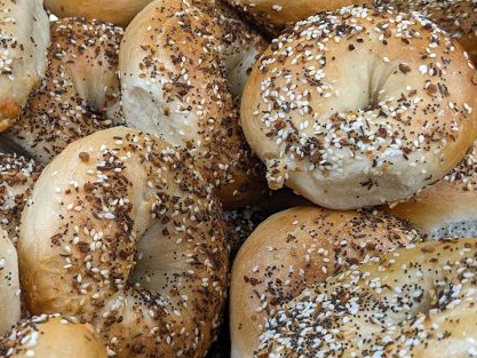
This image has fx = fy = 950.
(1) Please estimate how far the bagel near x=128, y=253 lies from the bagel hole near x=154, y=262. Tell me briefly.
Solution: About 1.4 inches.
(2) Distance, point x=278, y=289 to point x=38, y=353? Tell me briefly.
Solution: Roughly 4.5 inches.
(3) What's the range from the camera to the bagel hole near x=154, y=262? Tell me briefly.
Solution: About 15.7 inches from the camera.
